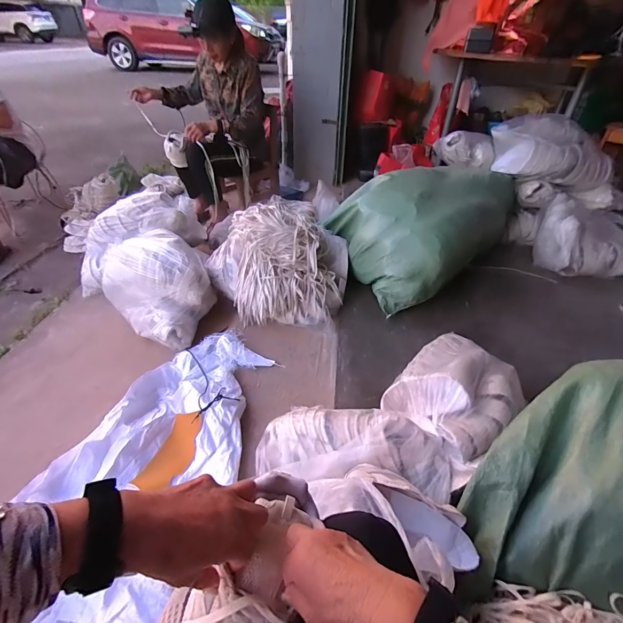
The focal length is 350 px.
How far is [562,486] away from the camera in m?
0.613

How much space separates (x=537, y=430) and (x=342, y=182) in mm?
2254

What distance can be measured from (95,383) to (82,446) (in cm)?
34.6

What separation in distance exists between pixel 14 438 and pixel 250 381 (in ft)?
2.309

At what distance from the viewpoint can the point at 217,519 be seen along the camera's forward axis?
0.986 ft

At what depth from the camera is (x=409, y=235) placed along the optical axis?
1.256 m

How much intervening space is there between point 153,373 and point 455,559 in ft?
2.984

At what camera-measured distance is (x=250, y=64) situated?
170.1 centimetres

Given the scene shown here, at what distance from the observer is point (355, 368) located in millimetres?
1139

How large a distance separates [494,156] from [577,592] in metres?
1.872

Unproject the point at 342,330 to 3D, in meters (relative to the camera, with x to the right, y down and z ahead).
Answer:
(0.116, 0.071, 1.296)

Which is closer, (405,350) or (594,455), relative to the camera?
(594,455)

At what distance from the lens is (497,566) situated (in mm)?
629

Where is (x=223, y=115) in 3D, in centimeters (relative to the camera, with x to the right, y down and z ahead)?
(-47.4, -105.1, 187.0)

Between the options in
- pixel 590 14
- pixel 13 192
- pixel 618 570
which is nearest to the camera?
pixel 618 570

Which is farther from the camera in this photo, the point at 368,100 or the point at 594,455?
the point at 368,100

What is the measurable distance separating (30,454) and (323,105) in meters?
2.332

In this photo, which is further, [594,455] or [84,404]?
[84,404]

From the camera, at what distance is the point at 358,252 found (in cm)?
139.3

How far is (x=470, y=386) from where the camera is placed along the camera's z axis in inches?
32.68

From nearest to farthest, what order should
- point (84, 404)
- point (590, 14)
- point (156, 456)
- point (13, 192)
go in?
point (156, 456) → point (84, 404) → point (590, 14) → point (13, 192)

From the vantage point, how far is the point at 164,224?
153.9cm

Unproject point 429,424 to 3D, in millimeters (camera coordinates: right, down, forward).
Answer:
(269, 258, 795)
